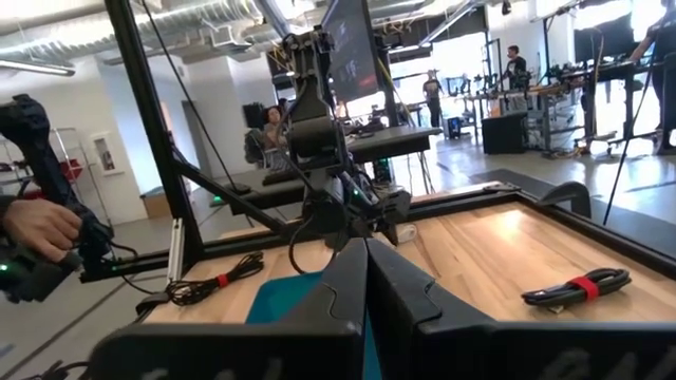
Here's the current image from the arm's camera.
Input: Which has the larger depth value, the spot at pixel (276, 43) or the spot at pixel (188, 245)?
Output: The spot at pixel (276, 43).
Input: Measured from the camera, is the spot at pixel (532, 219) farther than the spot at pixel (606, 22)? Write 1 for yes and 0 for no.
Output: 0
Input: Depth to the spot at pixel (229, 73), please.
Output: ~5.1 meters.
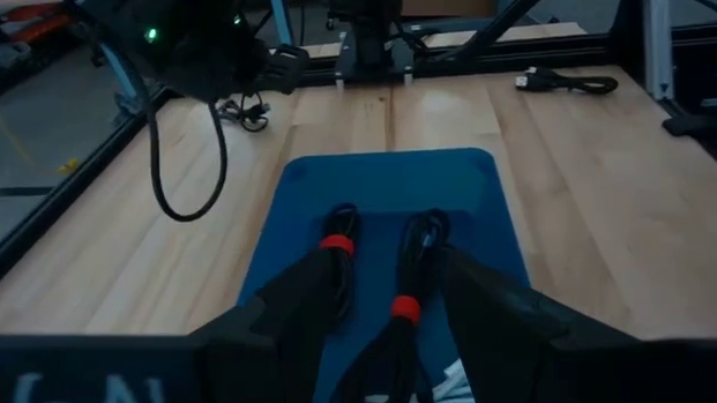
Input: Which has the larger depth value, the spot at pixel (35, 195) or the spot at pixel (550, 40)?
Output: The spot at pixel (35, 195).
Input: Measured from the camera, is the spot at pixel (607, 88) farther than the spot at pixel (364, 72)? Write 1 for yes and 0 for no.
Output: 0
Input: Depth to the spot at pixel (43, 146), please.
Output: ~2.4 meters.
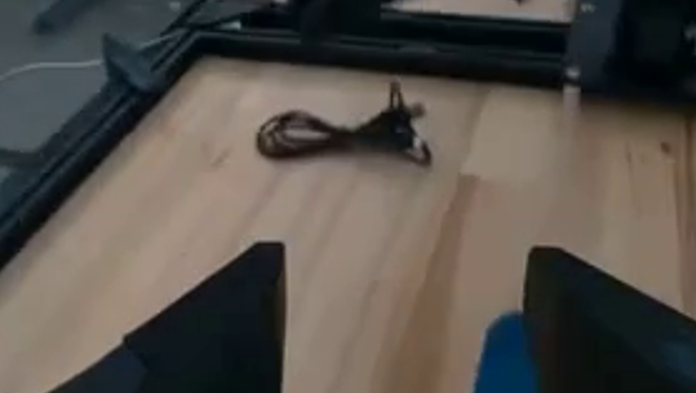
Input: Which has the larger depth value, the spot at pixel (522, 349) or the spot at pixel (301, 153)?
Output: The spot at pixel (301, 153).
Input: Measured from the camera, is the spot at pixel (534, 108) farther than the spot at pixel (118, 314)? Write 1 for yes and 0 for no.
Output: 1
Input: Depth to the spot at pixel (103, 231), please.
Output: ~0.5 meters.
